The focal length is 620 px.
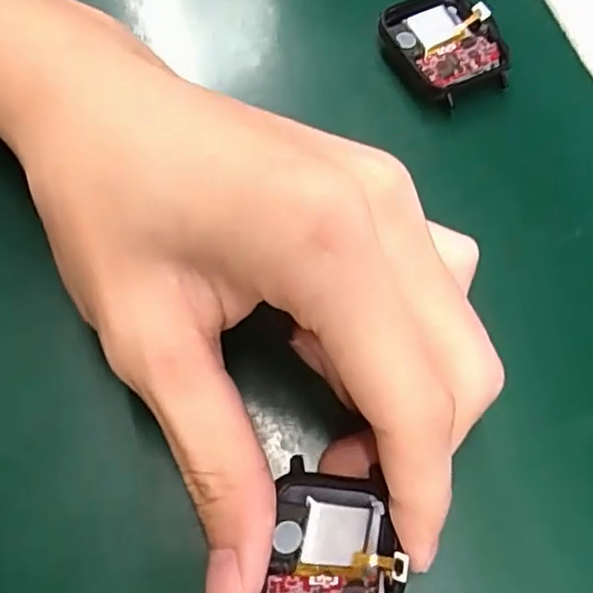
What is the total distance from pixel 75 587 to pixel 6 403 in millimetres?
53

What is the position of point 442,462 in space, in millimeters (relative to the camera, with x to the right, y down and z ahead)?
(33, 37, 136)

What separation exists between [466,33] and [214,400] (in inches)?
6.60

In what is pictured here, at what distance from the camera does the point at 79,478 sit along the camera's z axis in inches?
6.66

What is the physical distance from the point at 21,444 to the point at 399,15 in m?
0.191

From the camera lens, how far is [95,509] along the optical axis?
0.548 ft

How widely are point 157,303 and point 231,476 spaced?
4.2 centimetres

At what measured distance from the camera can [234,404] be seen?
0.463 feet

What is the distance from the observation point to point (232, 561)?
0.440 feet

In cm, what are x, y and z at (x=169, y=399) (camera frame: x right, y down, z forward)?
(-2.8, 2.3, 13.9)

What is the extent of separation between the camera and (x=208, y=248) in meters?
0.130

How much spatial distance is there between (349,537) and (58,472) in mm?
81

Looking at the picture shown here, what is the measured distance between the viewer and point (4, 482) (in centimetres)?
17.0

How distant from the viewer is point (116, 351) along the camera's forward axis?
140mm

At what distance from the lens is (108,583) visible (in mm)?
163

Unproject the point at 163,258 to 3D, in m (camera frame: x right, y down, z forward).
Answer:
(-0.029, -0.008, 0.137)

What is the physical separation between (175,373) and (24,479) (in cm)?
6.6

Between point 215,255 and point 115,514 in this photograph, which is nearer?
point 215,255

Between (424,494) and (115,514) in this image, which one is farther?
(115,514)

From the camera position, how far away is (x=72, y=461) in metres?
0.170
